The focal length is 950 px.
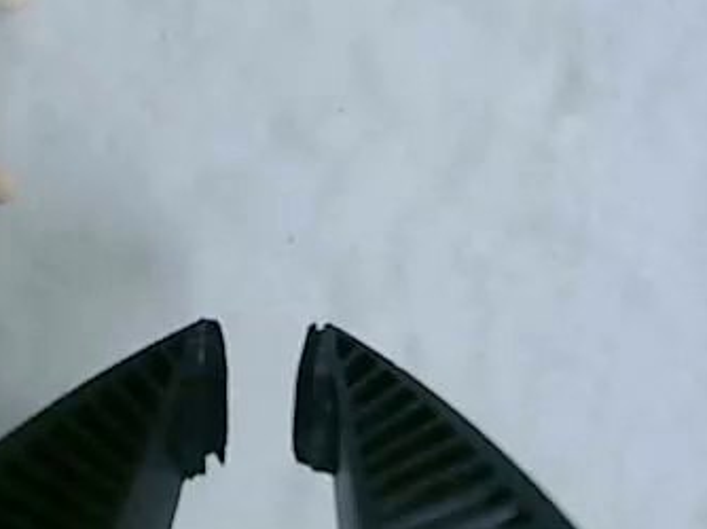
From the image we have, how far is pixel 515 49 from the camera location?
21.6cm

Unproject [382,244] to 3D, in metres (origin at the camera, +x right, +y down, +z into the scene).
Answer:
(0.006, -0.004, 0.201)

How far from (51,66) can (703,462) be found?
165mm

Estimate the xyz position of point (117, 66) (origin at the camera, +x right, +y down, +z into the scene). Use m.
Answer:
(-0.047, -0.039, 0.184)

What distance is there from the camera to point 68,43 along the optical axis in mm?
181

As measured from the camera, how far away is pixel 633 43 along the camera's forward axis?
228mm

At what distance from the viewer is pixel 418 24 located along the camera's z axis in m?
0.208

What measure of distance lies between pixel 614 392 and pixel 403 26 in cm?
9.3

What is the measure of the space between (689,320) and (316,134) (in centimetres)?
9.7

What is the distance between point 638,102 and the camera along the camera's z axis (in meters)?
0.227

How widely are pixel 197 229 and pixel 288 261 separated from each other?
0.020m

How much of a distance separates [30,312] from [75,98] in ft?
0.138

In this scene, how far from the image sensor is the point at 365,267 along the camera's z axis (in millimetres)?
200

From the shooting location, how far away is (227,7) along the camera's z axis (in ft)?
0.633

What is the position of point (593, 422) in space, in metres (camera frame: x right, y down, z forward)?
(0.052, 0.034, 0.215)

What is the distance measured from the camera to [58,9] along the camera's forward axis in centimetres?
18.1

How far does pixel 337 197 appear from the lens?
0.198m

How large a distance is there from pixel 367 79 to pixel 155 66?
46 mm
